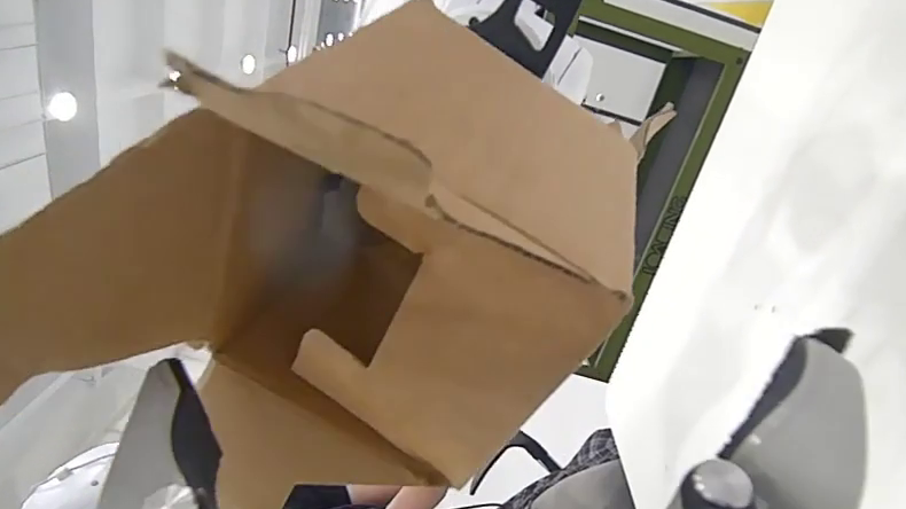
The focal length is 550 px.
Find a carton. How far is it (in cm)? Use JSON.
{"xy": [356, 263], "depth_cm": 18.4}
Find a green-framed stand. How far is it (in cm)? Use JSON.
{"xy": [702, 48], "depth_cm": 87.8}
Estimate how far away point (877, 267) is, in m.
0.311
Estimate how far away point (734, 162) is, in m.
0.510
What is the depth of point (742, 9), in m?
1.833
